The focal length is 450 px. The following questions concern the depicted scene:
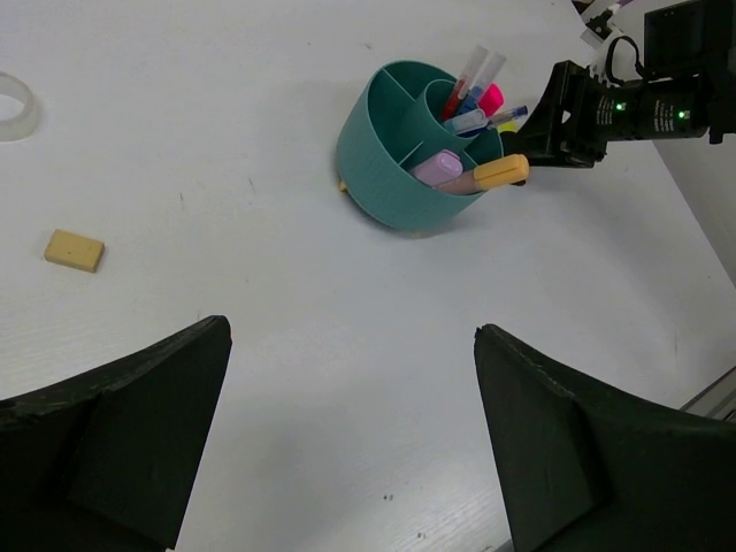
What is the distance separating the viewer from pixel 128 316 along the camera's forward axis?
33.3 cm

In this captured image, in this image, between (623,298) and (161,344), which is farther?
(623,298)

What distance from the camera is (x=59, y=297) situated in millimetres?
318

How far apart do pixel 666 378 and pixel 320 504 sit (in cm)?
48.2

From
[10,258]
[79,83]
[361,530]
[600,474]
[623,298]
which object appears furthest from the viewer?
[623,298]

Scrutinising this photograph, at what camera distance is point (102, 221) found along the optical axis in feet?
1.144

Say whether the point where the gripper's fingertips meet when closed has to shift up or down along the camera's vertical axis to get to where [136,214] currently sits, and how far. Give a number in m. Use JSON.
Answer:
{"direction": "up", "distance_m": 0.070}

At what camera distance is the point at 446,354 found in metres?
0.443

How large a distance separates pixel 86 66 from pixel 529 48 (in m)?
0.628

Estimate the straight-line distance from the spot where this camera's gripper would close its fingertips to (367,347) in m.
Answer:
0.263

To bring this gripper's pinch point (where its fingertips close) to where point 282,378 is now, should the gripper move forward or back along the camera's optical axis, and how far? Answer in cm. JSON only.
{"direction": "forward", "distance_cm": 21.7}

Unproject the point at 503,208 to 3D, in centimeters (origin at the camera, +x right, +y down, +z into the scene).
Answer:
(16.5, -8.8, 55.3)

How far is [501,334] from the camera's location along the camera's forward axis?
128 millimetres

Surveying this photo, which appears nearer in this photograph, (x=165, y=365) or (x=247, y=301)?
(x=165, y=365)

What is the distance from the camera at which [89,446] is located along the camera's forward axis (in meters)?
0.077

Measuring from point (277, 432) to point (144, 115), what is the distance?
29.6 cm

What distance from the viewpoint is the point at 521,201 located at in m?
0.573

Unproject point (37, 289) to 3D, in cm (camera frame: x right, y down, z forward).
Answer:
(-23.3, 0.6, 31.4)

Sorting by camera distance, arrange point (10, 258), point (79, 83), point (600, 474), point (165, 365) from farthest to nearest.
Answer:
point (79, 83) → point (10, 258) → point (165, 365) → point (600, 474)

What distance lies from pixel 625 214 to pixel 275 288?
549mm

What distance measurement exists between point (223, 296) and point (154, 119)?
174 mm

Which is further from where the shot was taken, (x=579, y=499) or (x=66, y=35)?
(x=66, y=35)

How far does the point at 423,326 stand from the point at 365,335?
2.56 inches

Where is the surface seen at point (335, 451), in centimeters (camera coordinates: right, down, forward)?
(-2.7, 13.8, 36.4)

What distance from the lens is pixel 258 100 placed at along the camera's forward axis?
452 mm

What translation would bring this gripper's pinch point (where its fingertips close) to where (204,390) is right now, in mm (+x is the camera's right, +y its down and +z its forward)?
(-41, 15, -19)

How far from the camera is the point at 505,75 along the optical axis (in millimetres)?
661
